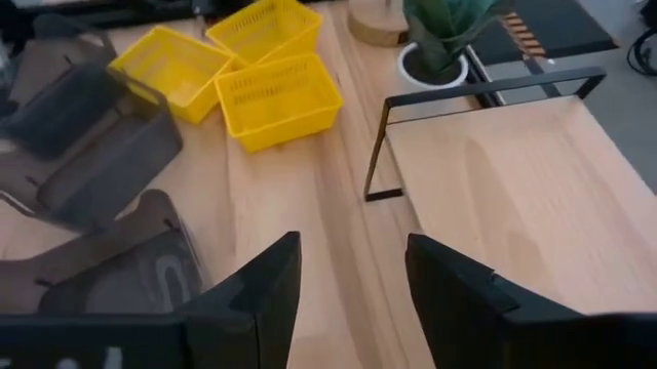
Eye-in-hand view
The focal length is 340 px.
**How far is the small green plant beyond where the jaws currently end, along the gripper axis? Use cm. Format: JSON**
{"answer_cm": 29.9}

**How far is the yellow basket at (281,98) beyond where the jaws currently end, along the gripper axis? Use cm. Format: JSON**
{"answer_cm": 43.9}

**gripper has to go right for the yellow basket at (281,98)? Format: JSON**
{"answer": false}

**Could you tell me the side and height adjustment to line the gripper up with the small green plant? Use cm. Format: JSON Positive means right and up.**
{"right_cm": 12.0, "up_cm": 9.7}

